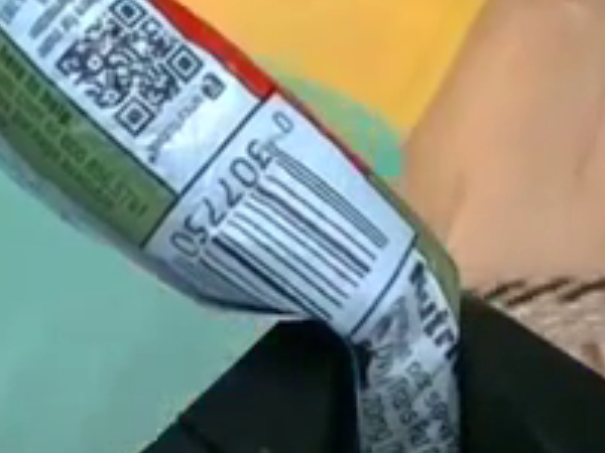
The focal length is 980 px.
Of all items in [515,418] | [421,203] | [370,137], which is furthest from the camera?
[421,203]

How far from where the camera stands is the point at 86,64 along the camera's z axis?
3.38 inches

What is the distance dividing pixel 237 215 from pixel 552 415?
3.1cm

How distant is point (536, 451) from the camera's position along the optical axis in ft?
0.234

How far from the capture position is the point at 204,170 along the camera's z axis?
0.086 meters

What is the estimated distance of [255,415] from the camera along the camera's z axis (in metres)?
0.077

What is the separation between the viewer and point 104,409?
1.219ft

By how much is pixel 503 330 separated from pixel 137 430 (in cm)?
29.4

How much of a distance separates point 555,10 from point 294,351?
0.489 meters

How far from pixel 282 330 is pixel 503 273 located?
0.358 meters

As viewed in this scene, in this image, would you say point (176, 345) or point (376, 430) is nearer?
point (376, 430)

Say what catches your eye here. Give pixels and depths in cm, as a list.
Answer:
- wrapper (164, 134): 8.6 cm

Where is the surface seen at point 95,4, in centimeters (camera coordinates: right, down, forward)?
(-1.9, -2.0, 8.7)

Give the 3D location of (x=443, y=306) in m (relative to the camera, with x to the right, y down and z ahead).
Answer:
(0.013, 0.007, 0.093)

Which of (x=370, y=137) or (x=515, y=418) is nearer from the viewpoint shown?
(x=515, y=418)

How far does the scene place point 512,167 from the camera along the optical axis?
0.475 meters

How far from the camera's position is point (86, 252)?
0.405 m

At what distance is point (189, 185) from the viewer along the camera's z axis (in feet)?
0.283
